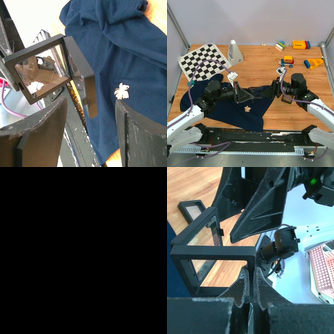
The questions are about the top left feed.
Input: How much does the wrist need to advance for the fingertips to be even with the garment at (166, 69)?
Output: 121 millimeters
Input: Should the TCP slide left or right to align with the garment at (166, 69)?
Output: right
